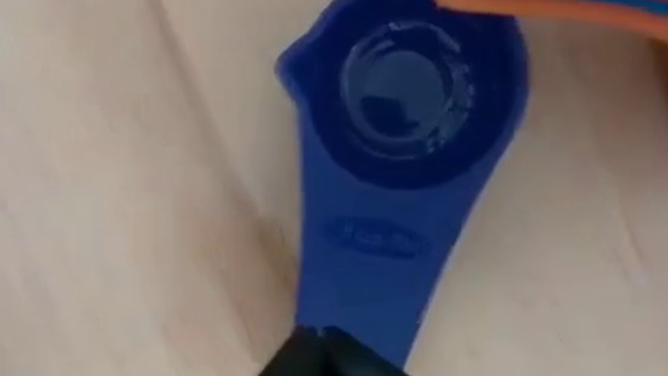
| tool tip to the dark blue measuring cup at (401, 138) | 6 cm |
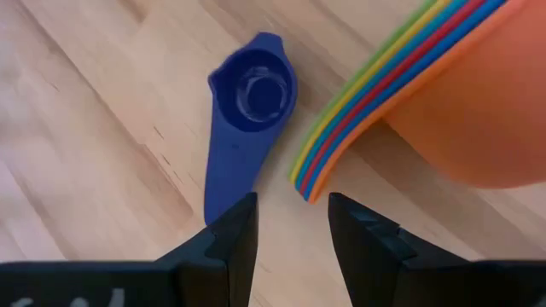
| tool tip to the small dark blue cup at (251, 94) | 10 cm |
